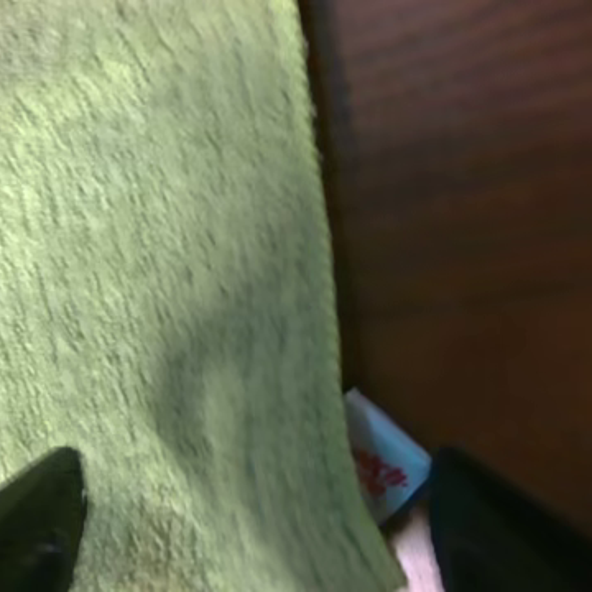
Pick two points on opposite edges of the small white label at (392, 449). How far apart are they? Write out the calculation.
Real size ≈ 1.1 cm
Endpoints: (355, 459), (417, 443)
Size in the image = √((417 − 355)² + (459 − 443)²) = 64 px
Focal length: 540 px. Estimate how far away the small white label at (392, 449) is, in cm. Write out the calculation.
Depth = focal length × real size ÷ size in the image = 540 × 1.1 ÷ 64 = 9.3 cm
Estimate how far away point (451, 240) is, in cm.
9.1
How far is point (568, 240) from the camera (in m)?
0.085
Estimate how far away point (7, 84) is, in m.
0.120
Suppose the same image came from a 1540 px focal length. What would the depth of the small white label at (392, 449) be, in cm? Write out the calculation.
Depth = focal length × real size ÷ size in the image = 1540 × 1.1 ÷ 64 = 26.5 cm
